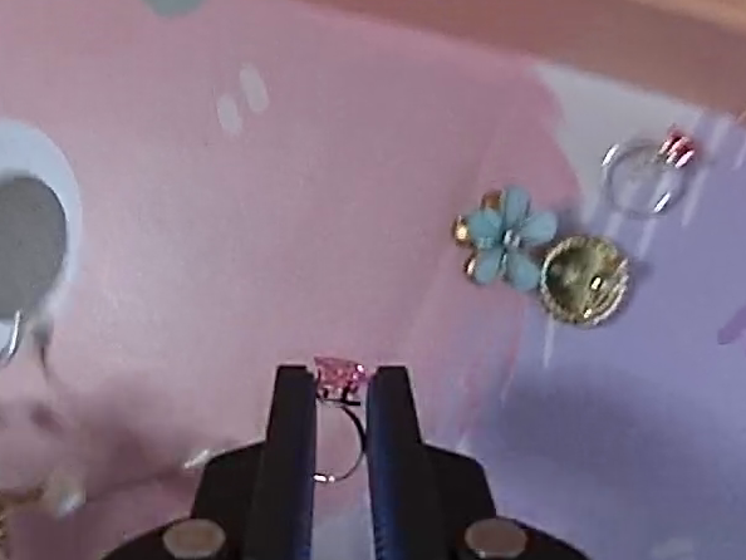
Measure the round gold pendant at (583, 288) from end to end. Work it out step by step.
Real size: about 1.9 cm
Endpoints: (577, 324), (592, 236)
Apparent size = sqrt((592 - 577)^2 + (324 - 236)^2) = 89 px
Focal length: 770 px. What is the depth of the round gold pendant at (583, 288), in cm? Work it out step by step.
Distance from the camera = focal length * real size / apparent size = 770 * 1.9 / 89 = 16.4 cm
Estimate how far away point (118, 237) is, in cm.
19.0
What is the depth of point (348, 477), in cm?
16.4
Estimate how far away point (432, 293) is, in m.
0.167
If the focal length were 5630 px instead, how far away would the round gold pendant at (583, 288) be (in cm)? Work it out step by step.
Distance from the camera = focal length * real size / apparent size = 5630 * 1.9 / 89 = 120.2 cm
